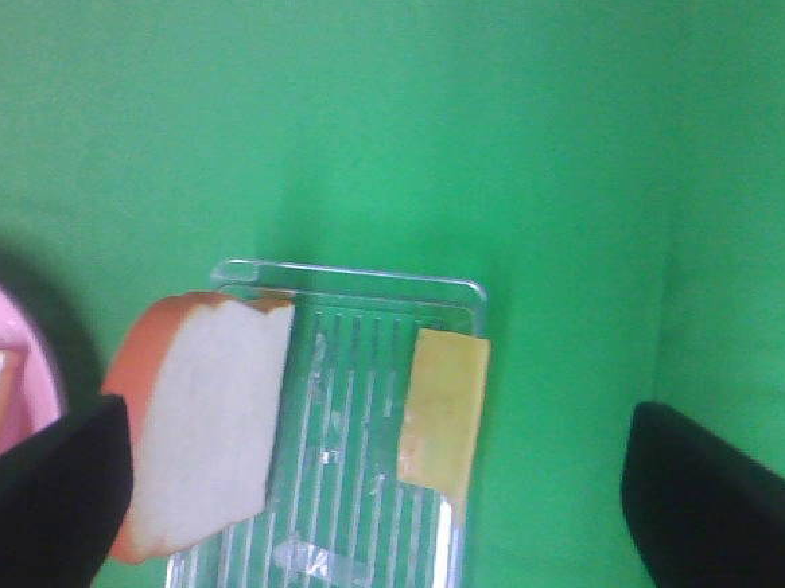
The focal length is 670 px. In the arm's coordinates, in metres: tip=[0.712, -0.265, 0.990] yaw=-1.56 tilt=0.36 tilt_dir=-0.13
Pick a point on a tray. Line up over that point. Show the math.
Tray: pixel (348, 542)
Where the gripper would land: (348, 327)
Offset right in the image ≈ 0.000 m
Offset up in the image ≈ -0.113 m
Image right, in the arm's axes = (cos(yaw), sin(yaw)) = (cos(-1.56), sin(-1.56)) = (0.011, -1.000)
Image up, in the arm's axes = (-sin(yaw), cos(yaw)) = (1.000, 0.011)
Move = offset right × image right + offset up × image up = 0.000 × (0.011, -1.000) + (-0.113) × (1.000, 0.011) = (-0.113, -0.001) m
New position = tip + move = (0.712, -0.265) + (-0.113, -0.001) = (0.599, -0.266) m
Distance to move = √((-0.113)² + (-0.001)²) = 0.113 m
Already lined up (within 0.02 m)? 0.113 ≥ 0.02, so no
